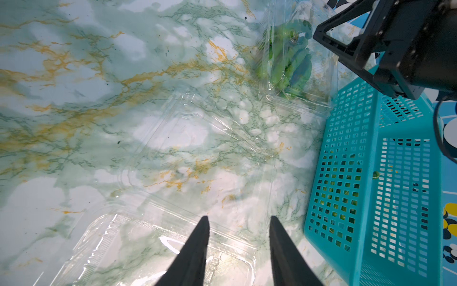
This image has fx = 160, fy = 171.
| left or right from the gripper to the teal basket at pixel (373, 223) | right |
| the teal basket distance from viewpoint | 35.8 cm |
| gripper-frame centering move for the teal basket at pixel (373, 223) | right: 30.8 cm, then down: 24.1 cm |
